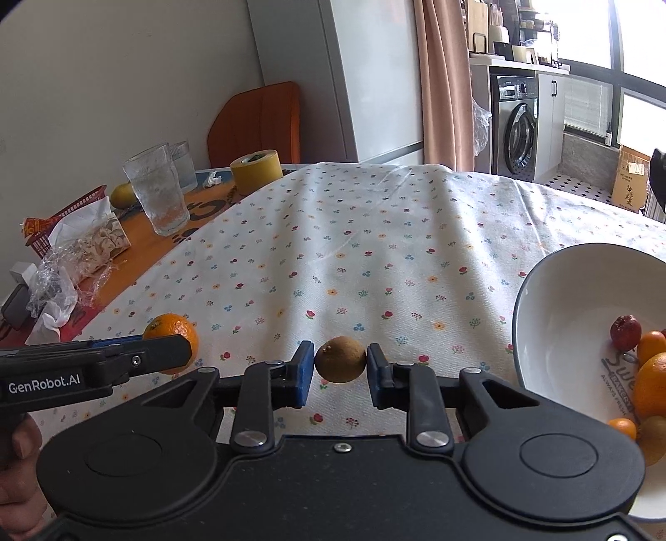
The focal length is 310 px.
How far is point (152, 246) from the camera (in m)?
0.389
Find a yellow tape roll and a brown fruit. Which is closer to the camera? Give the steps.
Yellow tape roll: pixel (255, 169), depth ≈ 44.1 cm
Brown fruit: pixel (341, 357), depth ≈ 12.3 cm
Compare the depths: 12.3 < 44.1
Closer to the camera: brown fruit
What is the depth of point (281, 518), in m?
0.037
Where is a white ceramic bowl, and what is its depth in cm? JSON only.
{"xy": [570, 301], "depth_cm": 17.2}
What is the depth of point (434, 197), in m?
0.347
